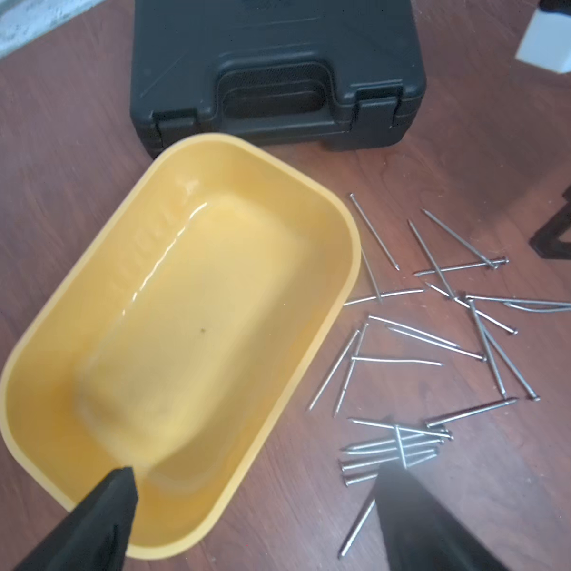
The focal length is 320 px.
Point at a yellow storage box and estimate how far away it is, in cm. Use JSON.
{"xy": [352, 233], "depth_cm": 21.0}
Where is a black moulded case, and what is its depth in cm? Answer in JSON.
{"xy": [278, 69], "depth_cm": 25.1}
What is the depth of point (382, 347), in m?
0.26
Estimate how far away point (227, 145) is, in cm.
23.2
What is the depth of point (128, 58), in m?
0.35
